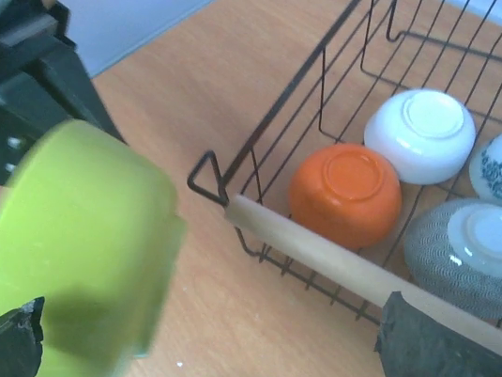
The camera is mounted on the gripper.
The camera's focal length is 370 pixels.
Should the camera pan right to bring the grey speckled bowl at [456, 245] to the centre of the shot?
yes
To make the centring error on the orange bowl at [345, 189] worse, should the camera be rotated left or right?
left
Would tapping the orange bowl at [345, 189] from the left move it closer to the middle of the image?
no
